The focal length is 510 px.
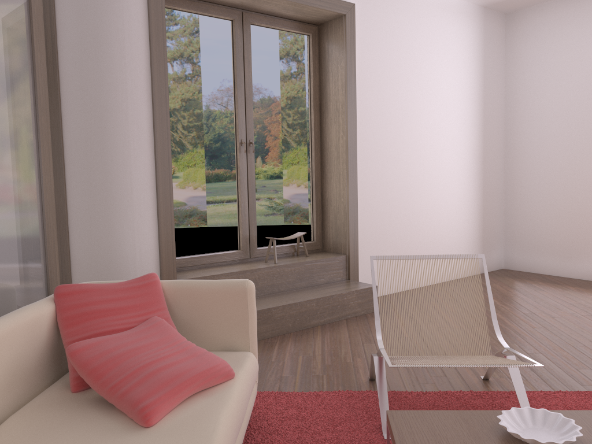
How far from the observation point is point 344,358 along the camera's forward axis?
3.51 m

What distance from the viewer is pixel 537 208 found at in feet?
20.6

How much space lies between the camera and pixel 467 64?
6.03 metres

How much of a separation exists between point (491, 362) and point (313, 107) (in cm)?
332

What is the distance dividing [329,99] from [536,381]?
3.15 meters

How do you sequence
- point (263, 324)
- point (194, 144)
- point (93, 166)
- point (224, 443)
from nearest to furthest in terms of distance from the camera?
point (224, 443), point (93, 166), point (263, 324), point (194, 144)

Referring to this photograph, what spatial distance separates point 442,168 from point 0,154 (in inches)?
184

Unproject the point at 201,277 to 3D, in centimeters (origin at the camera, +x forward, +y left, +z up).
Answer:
(407, 75, -44)

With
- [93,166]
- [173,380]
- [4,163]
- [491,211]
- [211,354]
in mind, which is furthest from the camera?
[491,211]

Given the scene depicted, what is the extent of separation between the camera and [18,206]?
2341 millimetres

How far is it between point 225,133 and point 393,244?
2.13 meters

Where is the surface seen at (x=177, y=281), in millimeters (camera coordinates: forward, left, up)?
(2485, 573, -287)

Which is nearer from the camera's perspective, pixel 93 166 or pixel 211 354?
pixel 211 354

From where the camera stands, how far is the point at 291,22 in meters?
4.90

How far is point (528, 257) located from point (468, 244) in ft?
2.82

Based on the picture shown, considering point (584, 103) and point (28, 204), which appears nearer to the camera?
point (28, 204)

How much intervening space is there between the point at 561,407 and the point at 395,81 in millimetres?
3584

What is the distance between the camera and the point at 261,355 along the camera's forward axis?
143 inches

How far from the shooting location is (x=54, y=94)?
12.0 ft

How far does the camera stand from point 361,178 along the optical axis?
508cm

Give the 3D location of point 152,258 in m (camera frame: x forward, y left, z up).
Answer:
(3.81, 1.07, -0.27)

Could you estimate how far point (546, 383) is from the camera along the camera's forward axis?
3025mm

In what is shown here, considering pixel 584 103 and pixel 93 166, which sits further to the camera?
pixel 584 103
